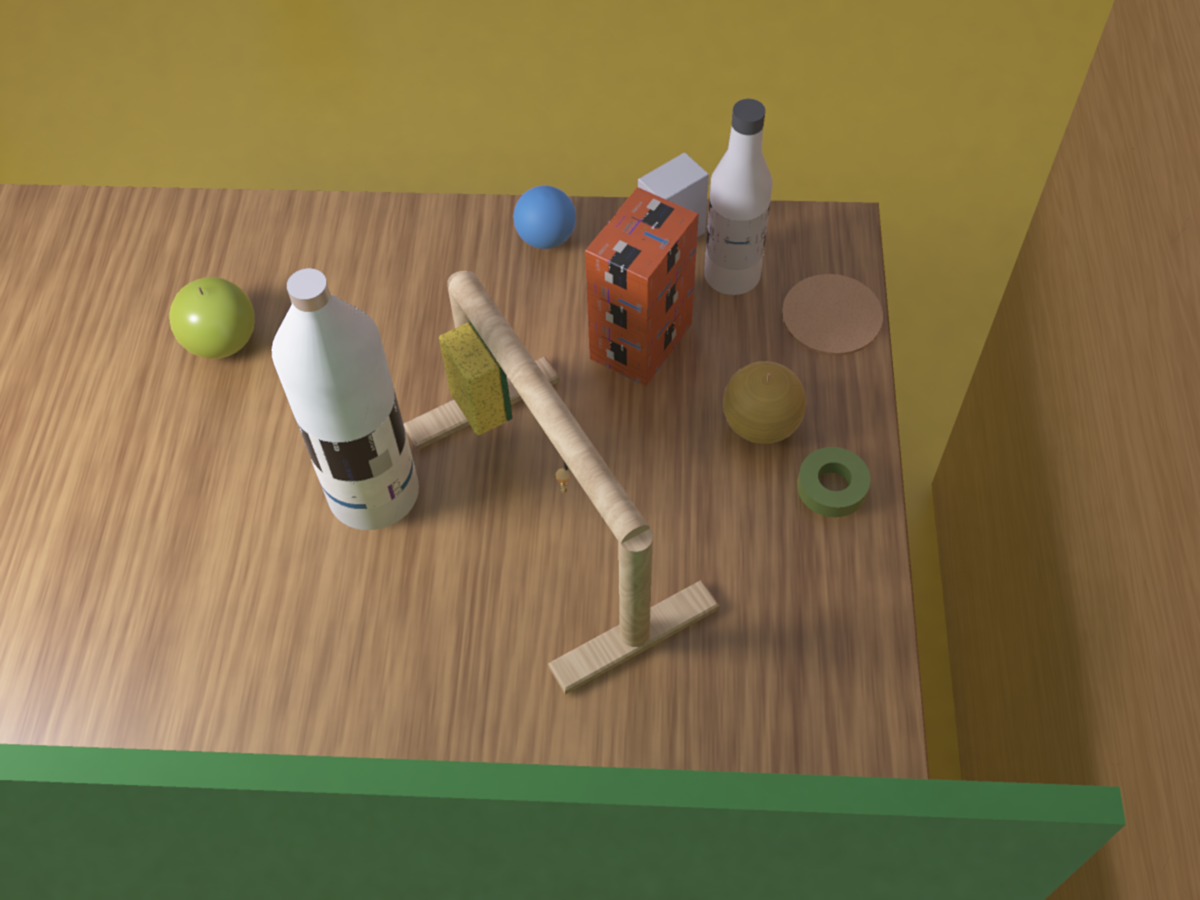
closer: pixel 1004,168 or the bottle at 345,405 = bottle at 345,405
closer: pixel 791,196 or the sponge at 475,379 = sponge at 475,379
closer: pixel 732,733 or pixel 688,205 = pixel 732,733
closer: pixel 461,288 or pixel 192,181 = pixel 461,288
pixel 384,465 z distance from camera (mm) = 1172
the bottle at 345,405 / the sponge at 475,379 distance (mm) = 126
